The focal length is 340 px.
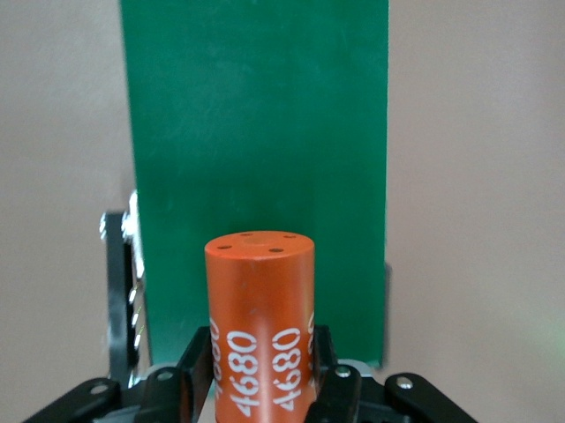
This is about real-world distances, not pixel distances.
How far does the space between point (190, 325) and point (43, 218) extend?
0.13 meters

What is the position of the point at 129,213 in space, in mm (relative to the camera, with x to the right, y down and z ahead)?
(-102, -1, 222)

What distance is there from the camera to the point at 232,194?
0.632 ft

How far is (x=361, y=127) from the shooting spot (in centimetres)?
20.2

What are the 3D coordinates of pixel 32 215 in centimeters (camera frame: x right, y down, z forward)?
(-17.5, 0.0, 23.4)

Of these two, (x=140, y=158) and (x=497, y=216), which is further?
(x=497, y=216)

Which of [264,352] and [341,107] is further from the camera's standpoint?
[341,107]

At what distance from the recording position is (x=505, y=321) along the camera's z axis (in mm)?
338

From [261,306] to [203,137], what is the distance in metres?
0.10

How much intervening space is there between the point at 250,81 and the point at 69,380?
253 millimetres

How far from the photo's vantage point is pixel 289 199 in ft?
0.66

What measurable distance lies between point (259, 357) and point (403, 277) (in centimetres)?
21.0

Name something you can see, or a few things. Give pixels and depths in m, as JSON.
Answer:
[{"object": "orange cylinder", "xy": [261, 330], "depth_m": 0.129}]

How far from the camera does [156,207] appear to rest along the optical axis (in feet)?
0.61

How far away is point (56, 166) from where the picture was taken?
233 mm

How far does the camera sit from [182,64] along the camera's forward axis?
7.00 inches

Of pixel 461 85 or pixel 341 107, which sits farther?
pixel 461 85

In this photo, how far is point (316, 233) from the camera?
0.21m
